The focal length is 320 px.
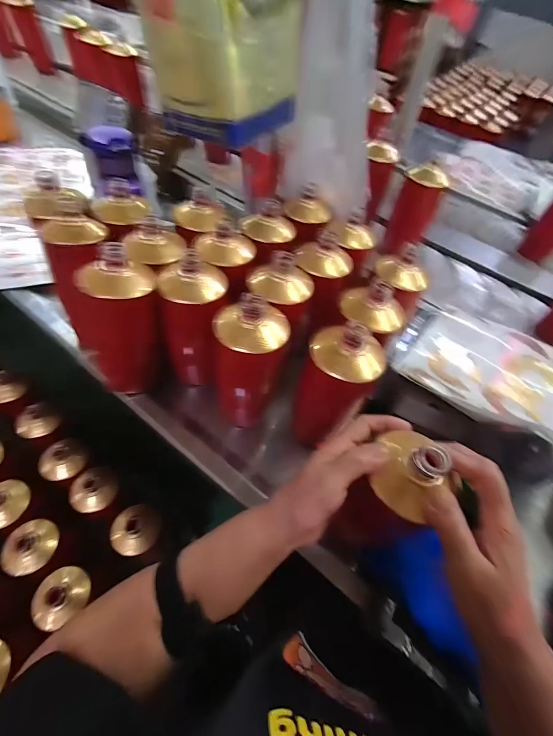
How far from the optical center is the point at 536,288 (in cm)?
72.0

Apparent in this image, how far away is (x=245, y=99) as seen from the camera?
0.376 m

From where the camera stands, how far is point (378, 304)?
1.245 ft

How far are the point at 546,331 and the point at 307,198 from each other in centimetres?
57.5

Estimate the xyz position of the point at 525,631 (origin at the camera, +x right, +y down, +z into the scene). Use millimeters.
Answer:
(167, 177, 217)

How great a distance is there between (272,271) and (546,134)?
7.534 ft

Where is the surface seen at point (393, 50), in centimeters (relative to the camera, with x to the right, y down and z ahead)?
(50.1, -136.3, 138.7)

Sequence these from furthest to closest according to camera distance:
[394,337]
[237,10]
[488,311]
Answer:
1. [488,311]
2. [394,337]
3. [237,10]

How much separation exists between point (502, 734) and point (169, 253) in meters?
0.529

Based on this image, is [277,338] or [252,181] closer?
[277,338]

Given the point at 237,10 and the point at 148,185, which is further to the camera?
the point at 148,185

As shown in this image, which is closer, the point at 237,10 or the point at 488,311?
the point at 237,10

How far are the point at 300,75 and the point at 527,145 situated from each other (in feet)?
7.145

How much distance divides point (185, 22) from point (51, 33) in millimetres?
1163

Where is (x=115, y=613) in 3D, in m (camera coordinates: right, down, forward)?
(-0.127, 0.194, 0.255)

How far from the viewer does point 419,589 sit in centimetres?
33.3

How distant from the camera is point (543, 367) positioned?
52.8 centimetres

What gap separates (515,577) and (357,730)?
15.2 cm

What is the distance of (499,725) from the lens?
22.9cm

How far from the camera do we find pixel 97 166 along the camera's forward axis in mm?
483

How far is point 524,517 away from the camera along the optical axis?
1.483ft

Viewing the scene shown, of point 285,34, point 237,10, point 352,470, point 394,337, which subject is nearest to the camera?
point 352,470

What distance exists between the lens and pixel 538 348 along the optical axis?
1.804 feet
